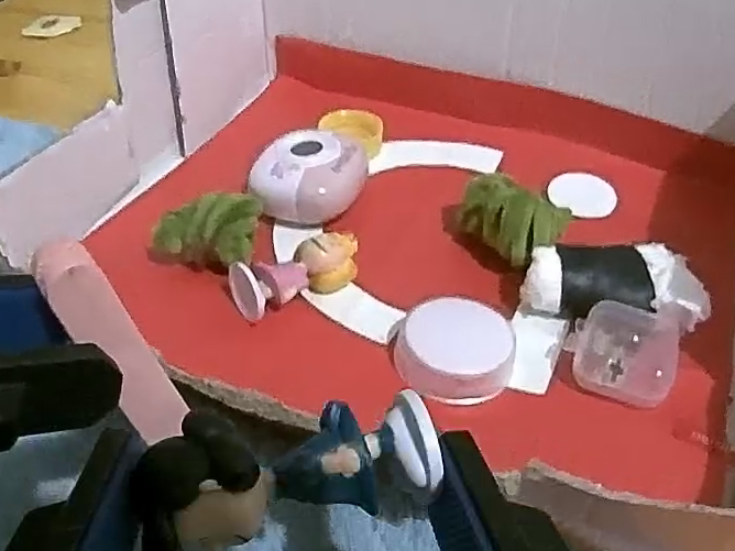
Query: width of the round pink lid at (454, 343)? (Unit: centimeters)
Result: 3.9 centimeters
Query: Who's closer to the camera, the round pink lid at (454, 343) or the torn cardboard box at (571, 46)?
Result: The round pink lid
